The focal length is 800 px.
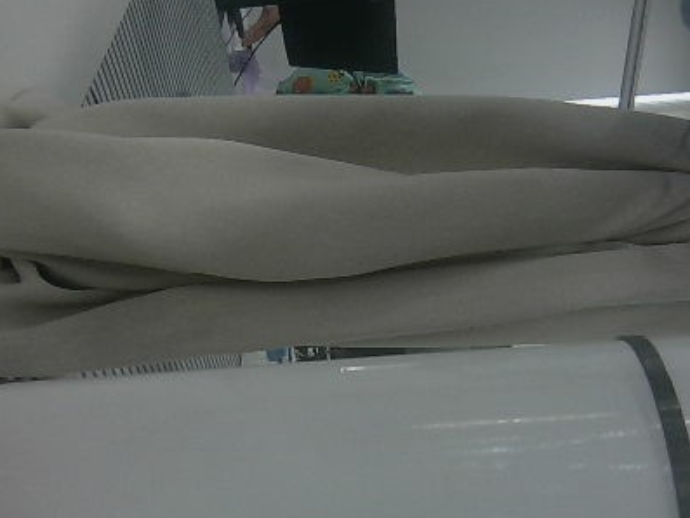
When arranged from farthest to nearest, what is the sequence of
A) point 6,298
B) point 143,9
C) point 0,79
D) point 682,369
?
1. point 143,9
2. point 0,79
3. point 6,298
4. point 682,369

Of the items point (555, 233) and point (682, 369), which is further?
point (555, 233)

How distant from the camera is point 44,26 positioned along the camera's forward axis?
88.8 cm

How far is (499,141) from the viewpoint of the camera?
696 millimetres

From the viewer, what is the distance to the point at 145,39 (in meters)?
1.239

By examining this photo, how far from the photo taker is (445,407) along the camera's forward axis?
0.278 meters

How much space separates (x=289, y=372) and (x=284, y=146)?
413 mm

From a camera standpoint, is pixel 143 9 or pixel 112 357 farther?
pixel 143 9

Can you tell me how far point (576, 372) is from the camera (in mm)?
286

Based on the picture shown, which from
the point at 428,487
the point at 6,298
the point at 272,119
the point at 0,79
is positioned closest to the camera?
the point at 428,487

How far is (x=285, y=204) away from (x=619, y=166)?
0.975 ft

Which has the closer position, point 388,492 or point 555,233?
point 388,492

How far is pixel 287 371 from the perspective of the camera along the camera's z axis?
0.312m

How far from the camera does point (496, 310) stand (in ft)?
2.143

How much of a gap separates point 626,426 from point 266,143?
48.8 cm

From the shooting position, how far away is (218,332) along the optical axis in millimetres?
652

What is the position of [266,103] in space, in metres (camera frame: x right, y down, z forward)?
(-0.068, -0.136, 0.708)

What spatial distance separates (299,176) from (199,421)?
38.6cm

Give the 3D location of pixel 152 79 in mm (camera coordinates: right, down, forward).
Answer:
(-299, -278, 1263)

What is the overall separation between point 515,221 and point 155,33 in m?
0.840

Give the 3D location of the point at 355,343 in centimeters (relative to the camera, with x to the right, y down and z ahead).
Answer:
(0.9, 7.1, 66.6)

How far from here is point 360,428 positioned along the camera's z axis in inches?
10.83

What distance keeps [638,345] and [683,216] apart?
16.73 inches
